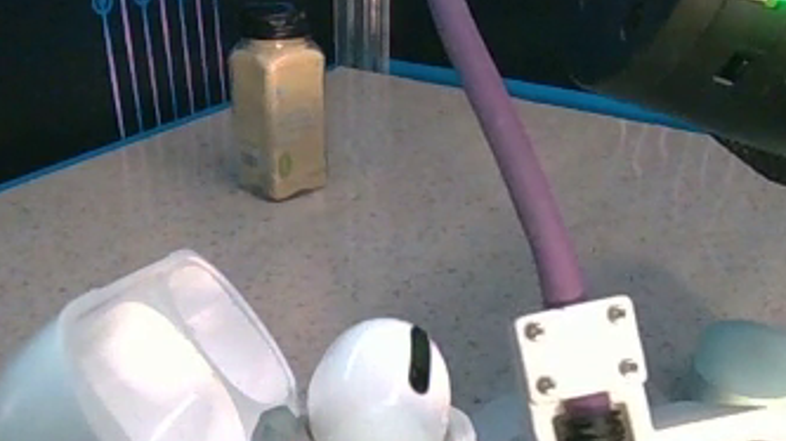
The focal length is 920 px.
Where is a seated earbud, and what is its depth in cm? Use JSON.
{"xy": [378, 392], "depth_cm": 9.0}
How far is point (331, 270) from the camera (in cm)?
46.5
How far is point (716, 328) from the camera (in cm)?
36.5
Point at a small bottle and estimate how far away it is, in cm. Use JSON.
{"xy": [279, 62], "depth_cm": 49.8}
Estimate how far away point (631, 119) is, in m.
0.711
